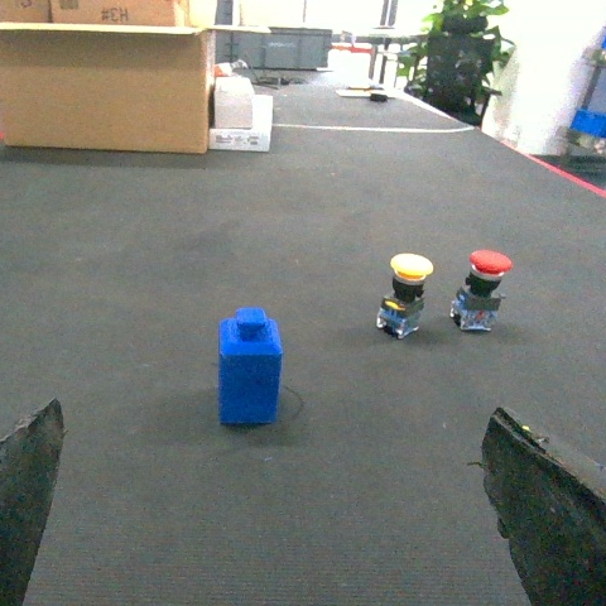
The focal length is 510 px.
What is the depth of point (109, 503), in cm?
33.9
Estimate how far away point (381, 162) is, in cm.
111.6
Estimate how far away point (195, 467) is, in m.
0.366
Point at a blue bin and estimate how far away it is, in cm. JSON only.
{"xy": [249, 335], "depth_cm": 37.3}
